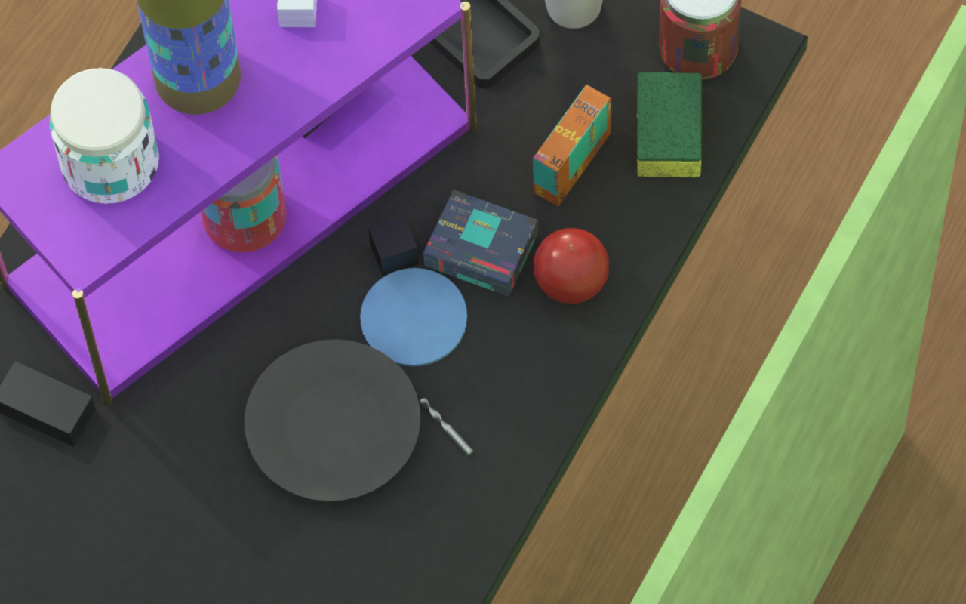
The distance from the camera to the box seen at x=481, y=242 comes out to 11.4 feet.
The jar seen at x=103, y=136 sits 10.5 feet from the camera.
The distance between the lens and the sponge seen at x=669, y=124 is 11.5 feet.
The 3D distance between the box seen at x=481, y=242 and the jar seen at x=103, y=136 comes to 1.4 feet.
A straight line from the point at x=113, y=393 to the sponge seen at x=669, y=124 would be 1.9 feet long.
